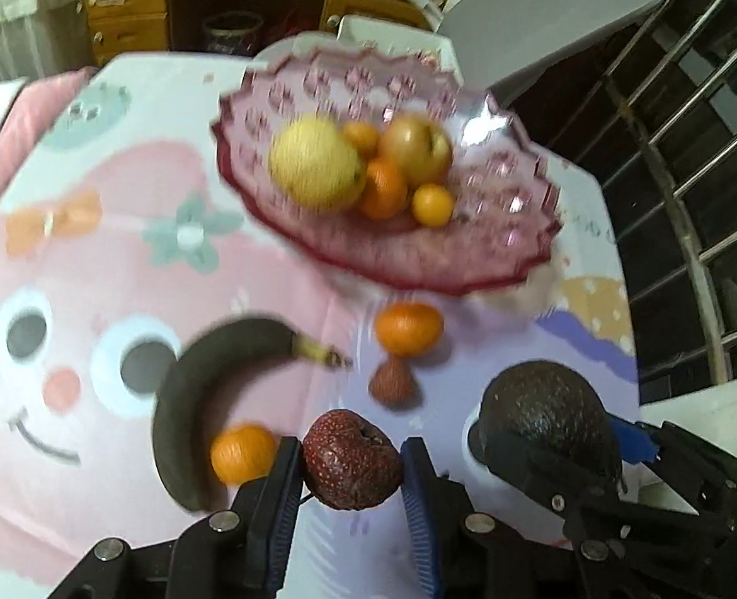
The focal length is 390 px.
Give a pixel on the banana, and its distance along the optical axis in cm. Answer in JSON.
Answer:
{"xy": [197, 404], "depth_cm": 19.8}

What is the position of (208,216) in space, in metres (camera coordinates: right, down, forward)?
(-0.123, -0.067, 0.279)

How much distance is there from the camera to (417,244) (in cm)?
30.3

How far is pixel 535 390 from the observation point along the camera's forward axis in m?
0.142

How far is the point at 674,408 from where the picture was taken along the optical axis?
0.888 ft

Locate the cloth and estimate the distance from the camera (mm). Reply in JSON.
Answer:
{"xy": [33, 379], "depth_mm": 192}

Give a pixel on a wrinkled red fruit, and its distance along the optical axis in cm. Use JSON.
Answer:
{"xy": [351, 468], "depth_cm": 10.0}

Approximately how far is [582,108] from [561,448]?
32.33 inches

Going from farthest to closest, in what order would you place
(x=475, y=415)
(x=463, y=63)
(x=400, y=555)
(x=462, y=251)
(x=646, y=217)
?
(x=463, y=63)
(x=646, y=217)
(x=462, y=251)
(x=475, y=415)
(x=400, y=555)

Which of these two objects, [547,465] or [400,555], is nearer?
[547,465]

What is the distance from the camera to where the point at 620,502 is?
93 mm

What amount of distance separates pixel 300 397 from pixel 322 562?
107mm

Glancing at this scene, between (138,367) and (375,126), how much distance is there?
29.3cm

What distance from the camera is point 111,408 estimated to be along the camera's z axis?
203 mm

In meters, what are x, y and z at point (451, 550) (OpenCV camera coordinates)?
(0.018, 0.050, 0.066)

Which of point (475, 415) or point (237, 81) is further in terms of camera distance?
point (237, 81)

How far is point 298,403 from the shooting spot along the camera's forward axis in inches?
9.34

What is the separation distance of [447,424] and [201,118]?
0.348 metres

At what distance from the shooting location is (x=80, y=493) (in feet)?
0.566

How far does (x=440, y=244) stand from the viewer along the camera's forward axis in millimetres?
302
